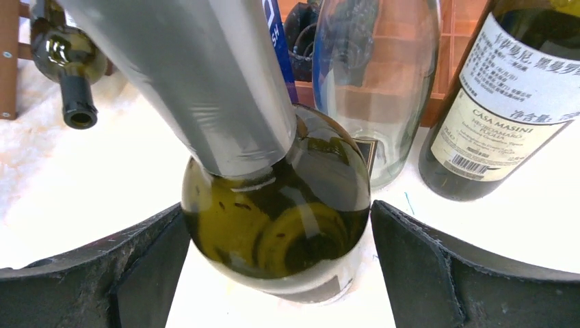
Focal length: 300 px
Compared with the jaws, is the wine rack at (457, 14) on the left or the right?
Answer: For the wine rack at (457, 14), it's right.
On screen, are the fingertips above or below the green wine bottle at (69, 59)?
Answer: The fingertips appear below the green wine bottle at (69, 59) in the picture.
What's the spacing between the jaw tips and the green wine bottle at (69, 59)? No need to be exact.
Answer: About 34 centimeters from the green wine bottle at (69, 59).
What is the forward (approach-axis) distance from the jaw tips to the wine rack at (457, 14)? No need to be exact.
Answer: Around 29 centimeters to go.
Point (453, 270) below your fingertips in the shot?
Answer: Yes.
